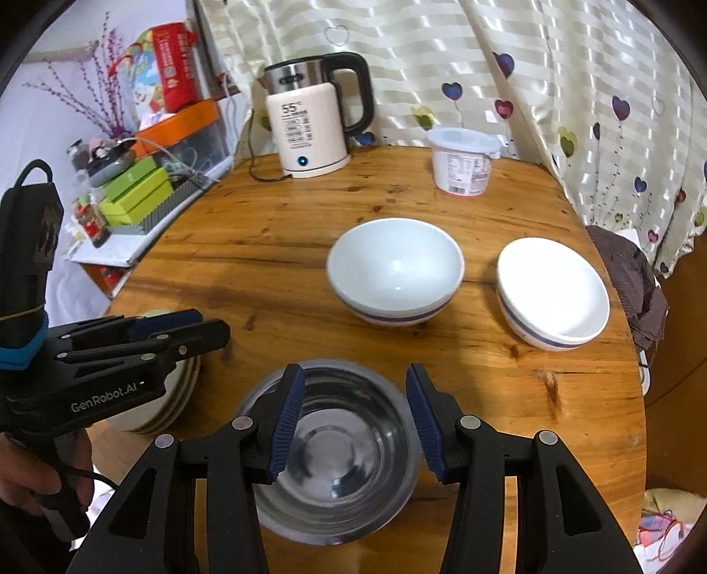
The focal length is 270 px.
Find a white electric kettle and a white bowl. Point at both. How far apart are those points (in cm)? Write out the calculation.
White electric kettle: at (303, 102), depth ≈ 36.9 cm
White bowl: at (396, 272), depth ≈ 24.9 cm
Offset across the image ≈ 33.6 cm
Depth offset = 36.9 − 24.9 = 12.0 cm
Total distance = √(offset across the image² + depth offset²) = √(33.6² + 12.0²) = 35.7 cm
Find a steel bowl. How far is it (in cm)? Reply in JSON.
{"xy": [349, 475], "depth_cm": 16.7}
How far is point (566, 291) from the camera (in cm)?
19.9
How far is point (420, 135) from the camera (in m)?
0.524
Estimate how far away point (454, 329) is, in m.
0.235
